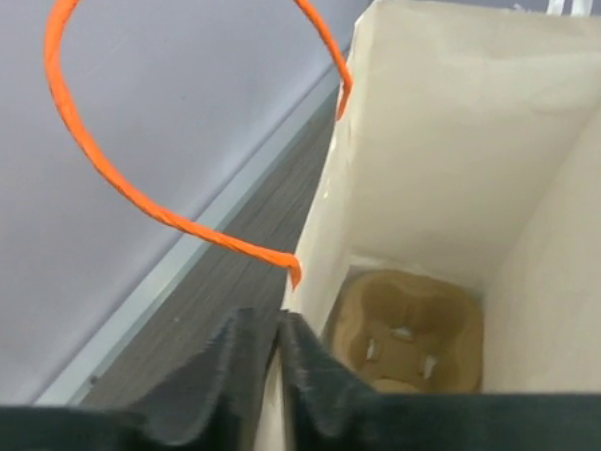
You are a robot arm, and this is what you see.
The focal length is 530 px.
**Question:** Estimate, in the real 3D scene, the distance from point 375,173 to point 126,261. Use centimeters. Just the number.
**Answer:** 23.5

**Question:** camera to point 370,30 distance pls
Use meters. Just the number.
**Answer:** 0.244

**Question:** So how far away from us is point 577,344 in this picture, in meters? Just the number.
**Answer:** 0.231

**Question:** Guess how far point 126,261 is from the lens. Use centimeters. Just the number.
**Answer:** 44.1

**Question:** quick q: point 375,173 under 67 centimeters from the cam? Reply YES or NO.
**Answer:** YES.

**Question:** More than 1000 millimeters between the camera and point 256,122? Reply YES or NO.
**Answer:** NO.

